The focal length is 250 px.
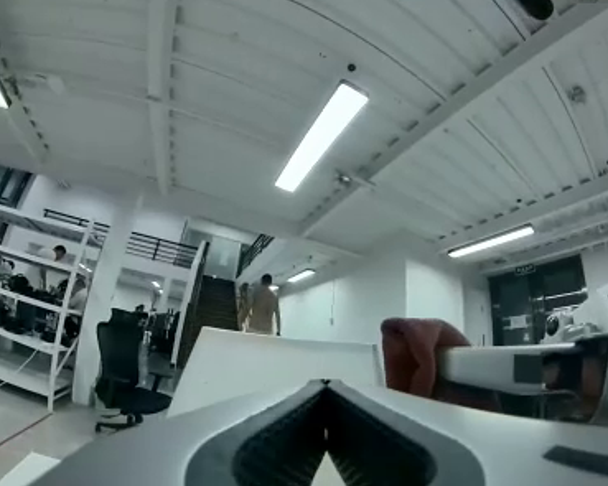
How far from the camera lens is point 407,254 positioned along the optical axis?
3.323 metres

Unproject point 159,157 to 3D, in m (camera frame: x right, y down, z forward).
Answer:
(-1.542, -0.922, 2.414)

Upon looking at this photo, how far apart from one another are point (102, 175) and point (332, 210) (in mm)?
3059

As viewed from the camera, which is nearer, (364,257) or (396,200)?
(396,200)

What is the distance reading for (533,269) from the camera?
3.249 meters

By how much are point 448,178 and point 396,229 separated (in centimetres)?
126.5

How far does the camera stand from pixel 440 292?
3373 mm

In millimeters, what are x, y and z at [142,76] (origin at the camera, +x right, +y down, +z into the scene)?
(-1368, -1413, 1709)

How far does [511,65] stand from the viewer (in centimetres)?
109.6

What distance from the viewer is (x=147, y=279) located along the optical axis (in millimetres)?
6720

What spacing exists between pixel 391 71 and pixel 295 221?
2519 mm

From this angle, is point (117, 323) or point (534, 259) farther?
point (534, 259)

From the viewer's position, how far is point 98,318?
2314mm

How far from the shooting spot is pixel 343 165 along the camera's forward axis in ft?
8.261

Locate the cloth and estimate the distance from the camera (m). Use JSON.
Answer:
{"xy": [419, 353], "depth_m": 0.150}

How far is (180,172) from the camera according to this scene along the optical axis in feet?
9.655

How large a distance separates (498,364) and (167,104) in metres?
2.415

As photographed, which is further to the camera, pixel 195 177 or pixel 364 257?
pixel 364 257
